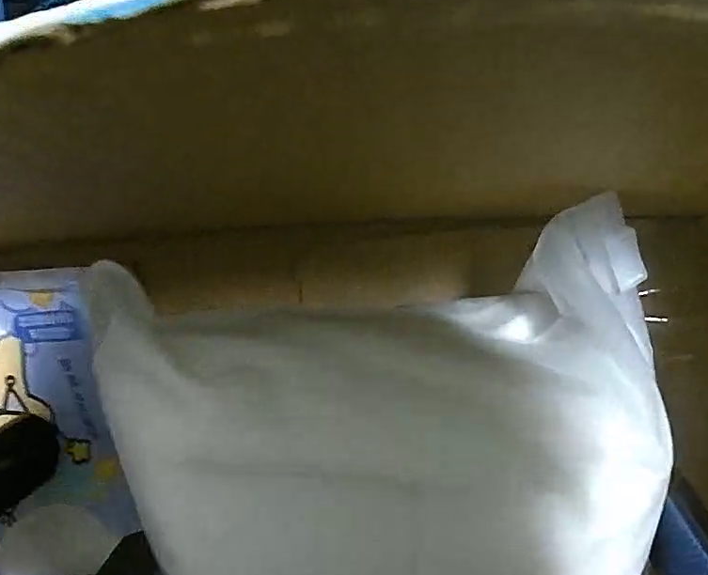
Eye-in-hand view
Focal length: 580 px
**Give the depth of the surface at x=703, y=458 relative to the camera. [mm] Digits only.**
131

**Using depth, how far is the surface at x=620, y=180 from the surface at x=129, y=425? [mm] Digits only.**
98

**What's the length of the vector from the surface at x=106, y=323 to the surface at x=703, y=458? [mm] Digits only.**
148

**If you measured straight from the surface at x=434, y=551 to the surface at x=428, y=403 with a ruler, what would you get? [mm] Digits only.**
24

